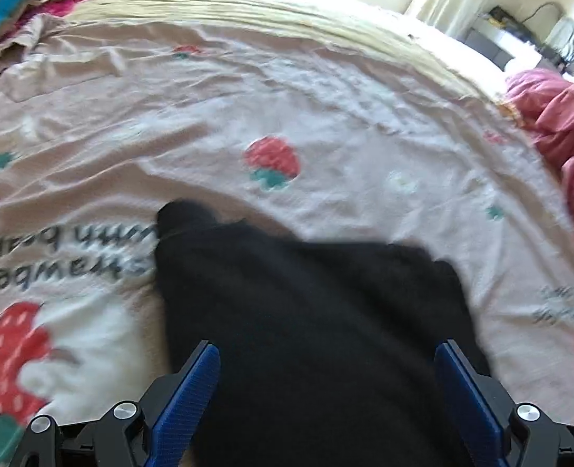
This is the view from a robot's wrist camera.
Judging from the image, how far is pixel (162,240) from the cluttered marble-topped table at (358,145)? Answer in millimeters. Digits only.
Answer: no cluttered marble-topped table in this image
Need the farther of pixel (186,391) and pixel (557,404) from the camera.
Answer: pixel (557,404)
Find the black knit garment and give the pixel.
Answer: (305,349)
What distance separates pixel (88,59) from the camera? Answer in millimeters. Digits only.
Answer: 345
